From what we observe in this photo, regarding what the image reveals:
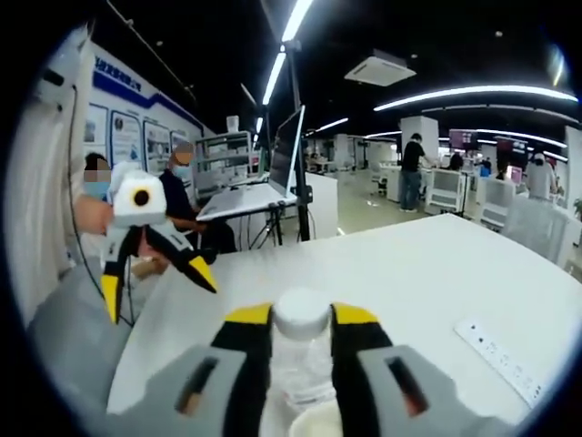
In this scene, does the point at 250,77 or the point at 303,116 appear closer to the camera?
the point at 303,116

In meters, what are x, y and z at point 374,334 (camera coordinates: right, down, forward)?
(0.033, 0.051, 0.070)

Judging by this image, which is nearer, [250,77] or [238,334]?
[238,334]

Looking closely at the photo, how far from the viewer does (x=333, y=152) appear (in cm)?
546.1

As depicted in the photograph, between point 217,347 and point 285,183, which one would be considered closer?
point 217,347

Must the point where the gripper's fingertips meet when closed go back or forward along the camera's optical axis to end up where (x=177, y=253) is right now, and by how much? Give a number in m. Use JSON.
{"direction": "forward", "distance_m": 0.070}

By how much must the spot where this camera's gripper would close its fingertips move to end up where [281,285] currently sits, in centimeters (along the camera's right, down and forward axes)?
(-5.0, 8.2, 26.4)

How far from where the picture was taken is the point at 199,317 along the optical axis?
29.2 centimetres

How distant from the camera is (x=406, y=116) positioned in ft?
15.249

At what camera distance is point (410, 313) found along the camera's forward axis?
266mm

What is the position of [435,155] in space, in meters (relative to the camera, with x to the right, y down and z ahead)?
(4.178, -2.029, 4.548)

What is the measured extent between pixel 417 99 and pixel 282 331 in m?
5.197

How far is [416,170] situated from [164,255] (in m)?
3.663

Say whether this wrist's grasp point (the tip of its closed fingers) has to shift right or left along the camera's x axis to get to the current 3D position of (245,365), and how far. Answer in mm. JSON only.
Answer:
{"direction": "left", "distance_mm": 30}

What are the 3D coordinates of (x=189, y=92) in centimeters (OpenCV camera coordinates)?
(-221.6, -258.7, 270.8)

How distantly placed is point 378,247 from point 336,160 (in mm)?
5309

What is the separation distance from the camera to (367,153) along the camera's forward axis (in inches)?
209.95

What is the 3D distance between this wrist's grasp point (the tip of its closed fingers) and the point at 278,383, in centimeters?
16.7

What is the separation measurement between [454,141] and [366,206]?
2195 millimetres

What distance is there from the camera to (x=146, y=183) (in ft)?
0.559

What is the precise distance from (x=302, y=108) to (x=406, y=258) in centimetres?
47.2

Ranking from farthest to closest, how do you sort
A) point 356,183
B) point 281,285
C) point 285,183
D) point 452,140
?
point 356,183 > point 452,140 > point 285,183 > point 281,285

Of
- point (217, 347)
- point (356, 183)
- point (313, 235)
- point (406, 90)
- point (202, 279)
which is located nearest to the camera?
point (217, 347)

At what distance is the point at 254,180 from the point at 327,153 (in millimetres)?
4538

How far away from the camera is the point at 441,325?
219mm

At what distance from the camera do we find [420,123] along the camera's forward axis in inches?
169.91

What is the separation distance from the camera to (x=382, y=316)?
0.906ft
